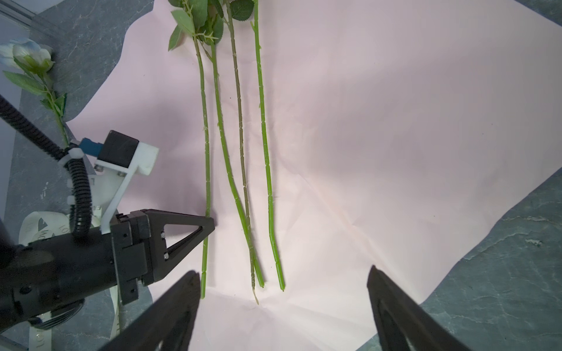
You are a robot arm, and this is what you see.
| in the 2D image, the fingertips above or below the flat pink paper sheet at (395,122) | below |
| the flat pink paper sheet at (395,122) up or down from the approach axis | up |
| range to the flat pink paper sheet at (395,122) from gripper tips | 0.193 metres |
